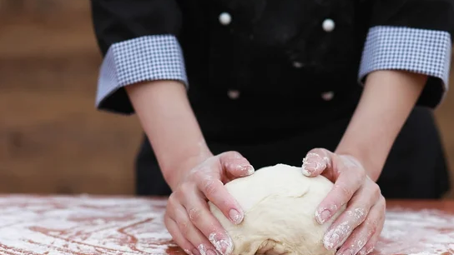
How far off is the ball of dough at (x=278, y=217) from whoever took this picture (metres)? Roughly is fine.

Approximately 0.95 metres

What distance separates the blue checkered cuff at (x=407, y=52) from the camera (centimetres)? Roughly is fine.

Approximately 109 centimetres

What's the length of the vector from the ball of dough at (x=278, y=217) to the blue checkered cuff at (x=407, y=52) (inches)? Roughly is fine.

Approximately 11 inches

